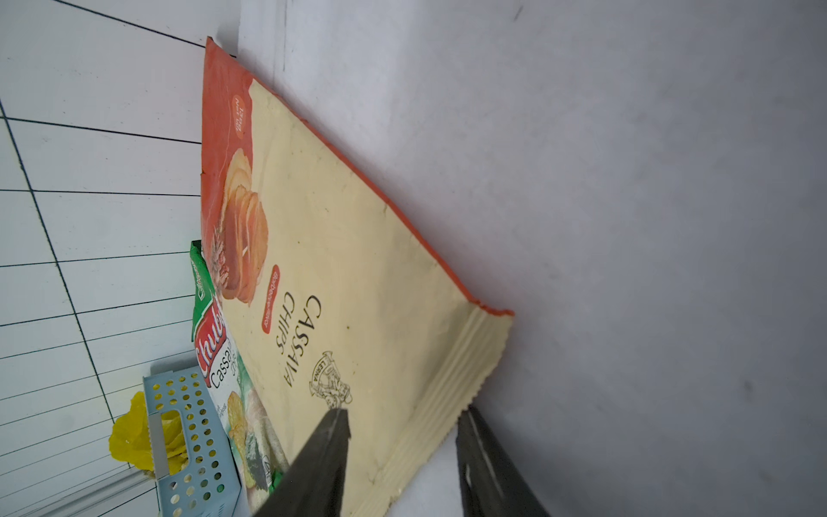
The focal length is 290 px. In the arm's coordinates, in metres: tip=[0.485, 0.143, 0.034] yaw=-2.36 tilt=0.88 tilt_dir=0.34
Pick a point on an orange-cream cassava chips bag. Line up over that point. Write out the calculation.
Orange-cream cassava chips bag: at (360, 329)
Where the gripper would land: (409, 419)
Offset right in the picture: about -0.028 m
Offset up in the picture: about 0.022 m
Picture right, in the arm's axes = (cos(yaw), sin(yaw)) = (cos(-2.36), sin(-2.36)) = (-0.710, -0.704)
Picture up, in the arm's axes = (-sin(yaw), cos(yaw)) = (0.704, -0.710)
Move = offset right * picture right + offset up * picture up = -0.028 * (-0.710, -0.704) + 0.022 * (0.704, -0.710) = (0.035, 0.004) m
New position = tip + move = (0.485, 0.143) + (0.035, 0.004) = (0.520, 0.147) m
Distance to move = sqrt(0.035^2 + 0.004^2) = 0.035 m
Lined up already (within 0.02 m)? 0.035 >= 0.02, so no
